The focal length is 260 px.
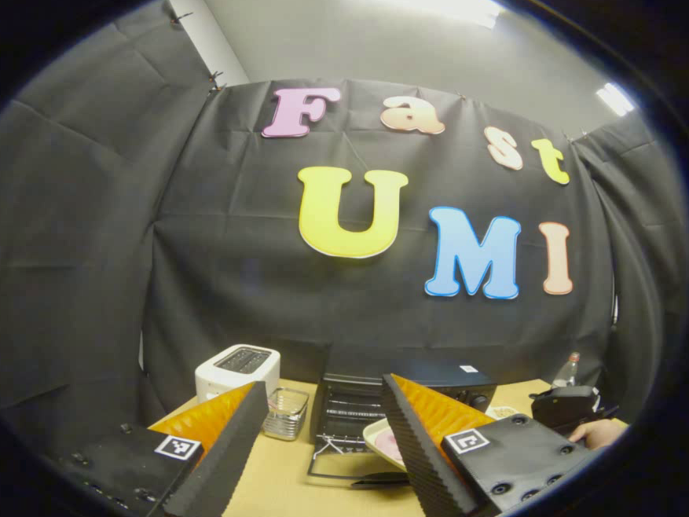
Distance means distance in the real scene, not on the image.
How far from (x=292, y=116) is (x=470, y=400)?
1194 millimetres

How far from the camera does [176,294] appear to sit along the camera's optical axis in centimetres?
69.2

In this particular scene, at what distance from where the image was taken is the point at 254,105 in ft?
2.857

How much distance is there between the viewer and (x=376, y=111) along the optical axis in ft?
2.892

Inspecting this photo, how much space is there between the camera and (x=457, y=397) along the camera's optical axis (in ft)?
1.237

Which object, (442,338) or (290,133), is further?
(290,133)

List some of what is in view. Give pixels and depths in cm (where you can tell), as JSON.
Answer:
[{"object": "clear cup", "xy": [286, 413]}, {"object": "white toaster", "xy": [236, 370], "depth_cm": 40.8}]

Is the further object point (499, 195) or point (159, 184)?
point (499, 195)

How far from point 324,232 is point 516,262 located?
69.7cm

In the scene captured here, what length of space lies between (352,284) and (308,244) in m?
0.189

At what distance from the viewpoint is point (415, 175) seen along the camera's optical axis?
811mm

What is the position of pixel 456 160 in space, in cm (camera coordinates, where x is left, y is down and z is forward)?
(-43.4, -42.3, 82.6)

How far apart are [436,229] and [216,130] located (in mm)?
972

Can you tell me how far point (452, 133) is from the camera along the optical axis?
848mm

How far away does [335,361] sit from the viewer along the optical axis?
1.555 feet

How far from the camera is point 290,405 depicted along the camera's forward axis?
45.6cm

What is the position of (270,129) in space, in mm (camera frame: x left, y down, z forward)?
(281, -603, 865)
